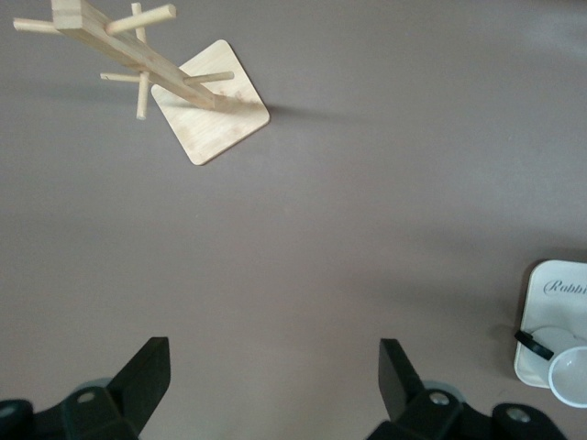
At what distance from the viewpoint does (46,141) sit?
0.662 metres

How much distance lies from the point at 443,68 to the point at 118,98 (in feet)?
1.853

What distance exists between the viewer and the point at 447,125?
583 mm

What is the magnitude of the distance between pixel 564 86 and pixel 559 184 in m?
0.154

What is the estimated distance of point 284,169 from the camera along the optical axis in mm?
620

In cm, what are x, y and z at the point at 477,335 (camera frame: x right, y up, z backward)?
(31.5, -19.4, -61.5)

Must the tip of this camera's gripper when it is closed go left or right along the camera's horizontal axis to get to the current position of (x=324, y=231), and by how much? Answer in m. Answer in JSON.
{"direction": "right", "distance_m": 0.059}

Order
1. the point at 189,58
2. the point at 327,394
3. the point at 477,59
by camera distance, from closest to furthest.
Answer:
the point at 477,59, the point at 189,58, the point at 327,394

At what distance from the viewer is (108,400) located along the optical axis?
0.105m

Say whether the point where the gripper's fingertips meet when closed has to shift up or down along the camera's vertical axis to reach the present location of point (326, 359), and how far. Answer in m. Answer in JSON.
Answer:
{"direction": "down", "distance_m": 0.187}

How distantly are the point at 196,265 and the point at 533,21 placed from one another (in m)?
0.688

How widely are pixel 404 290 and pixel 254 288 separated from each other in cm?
26.8

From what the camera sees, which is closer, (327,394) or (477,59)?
(477,59)

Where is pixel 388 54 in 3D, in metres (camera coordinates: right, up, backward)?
(0.151, 0.278, -0.580)

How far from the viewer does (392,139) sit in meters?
0.595

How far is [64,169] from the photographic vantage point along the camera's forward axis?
0.664 metres

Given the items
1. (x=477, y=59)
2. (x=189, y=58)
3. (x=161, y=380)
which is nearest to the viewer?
(x=161, y=380)

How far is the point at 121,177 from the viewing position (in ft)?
2.146

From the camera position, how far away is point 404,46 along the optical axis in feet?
1.890

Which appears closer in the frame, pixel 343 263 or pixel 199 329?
pixel 343 263

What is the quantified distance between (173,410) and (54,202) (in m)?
0.465

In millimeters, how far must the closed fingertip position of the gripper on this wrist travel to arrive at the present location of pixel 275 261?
476

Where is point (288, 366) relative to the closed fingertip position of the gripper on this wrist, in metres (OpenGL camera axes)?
(-0.004, -0.202, -0.494)

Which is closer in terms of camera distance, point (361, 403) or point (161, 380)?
point (161, 380)

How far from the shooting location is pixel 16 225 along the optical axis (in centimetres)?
68.8

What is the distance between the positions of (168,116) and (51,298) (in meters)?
0.430

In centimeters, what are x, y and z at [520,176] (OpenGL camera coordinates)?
(36.8, 7.8, -58.0)
